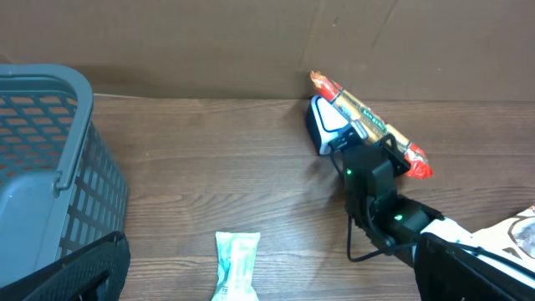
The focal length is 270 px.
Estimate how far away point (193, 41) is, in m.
0.553
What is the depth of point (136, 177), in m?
0.577
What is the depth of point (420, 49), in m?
0.595
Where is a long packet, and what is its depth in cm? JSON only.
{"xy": [372, 128], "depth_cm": 54.3}
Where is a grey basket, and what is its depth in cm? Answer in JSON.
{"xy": [63, 191], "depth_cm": 29.6}
